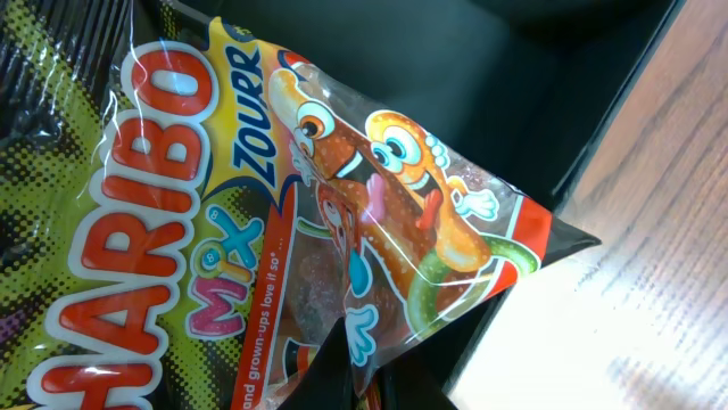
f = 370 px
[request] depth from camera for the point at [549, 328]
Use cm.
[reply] 20.8 centimetres.
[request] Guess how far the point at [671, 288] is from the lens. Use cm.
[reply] About 20.3 centimetres.
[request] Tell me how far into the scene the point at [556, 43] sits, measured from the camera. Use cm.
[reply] The depth is 18.9 centimetres.
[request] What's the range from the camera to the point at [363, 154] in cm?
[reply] Around 8.3 centimetres.
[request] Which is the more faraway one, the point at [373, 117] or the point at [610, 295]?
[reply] It's the point at [610, 295].
